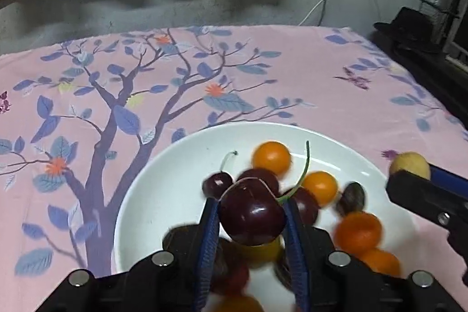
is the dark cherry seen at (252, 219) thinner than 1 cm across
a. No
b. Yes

a

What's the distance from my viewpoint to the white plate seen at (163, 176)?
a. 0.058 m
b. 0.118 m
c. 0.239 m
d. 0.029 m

c

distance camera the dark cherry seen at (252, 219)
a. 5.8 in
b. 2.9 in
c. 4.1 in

c

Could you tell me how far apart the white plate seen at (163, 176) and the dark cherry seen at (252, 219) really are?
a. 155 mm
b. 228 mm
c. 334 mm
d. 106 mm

a

